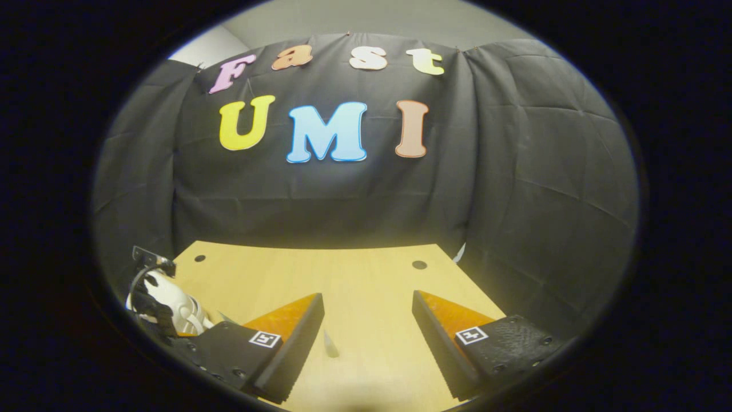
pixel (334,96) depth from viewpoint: 69.7 centimetres
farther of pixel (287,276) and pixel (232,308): Pixel (287,276)
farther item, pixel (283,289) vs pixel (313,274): Pixel (313,274)
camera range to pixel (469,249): 82.8 centimetres
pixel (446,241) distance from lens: 88.4 centimetres
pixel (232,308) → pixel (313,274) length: 28.4 centimetres
